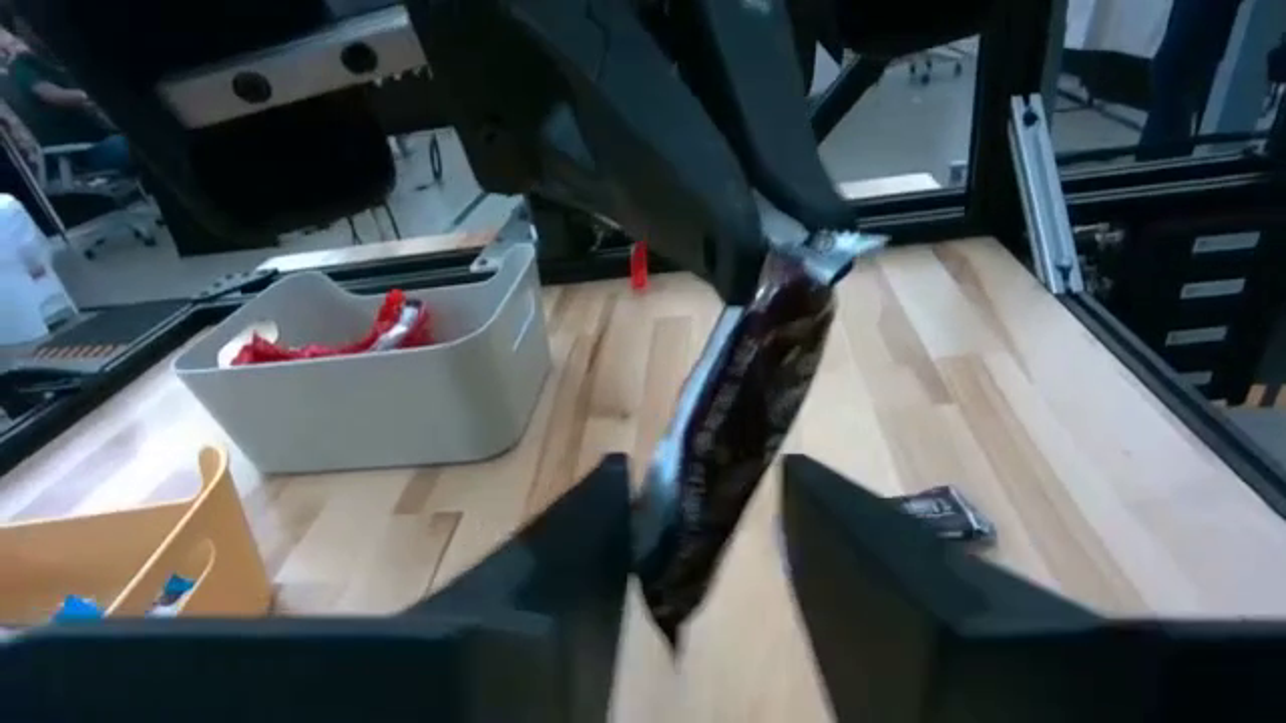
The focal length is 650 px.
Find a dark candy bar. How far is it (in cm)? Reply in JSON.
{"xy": [756, 364], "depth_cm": 7.9}
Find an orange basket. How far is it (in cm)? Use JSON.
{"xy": [105, 559], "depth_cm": 31.0}
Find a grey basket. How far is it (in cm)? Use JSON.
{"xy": [408, 408], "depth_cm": 35.3}
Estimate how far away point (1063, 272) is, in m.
0.451
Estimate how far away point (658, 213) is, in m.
0.092
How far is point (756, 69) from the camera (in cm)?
8.9
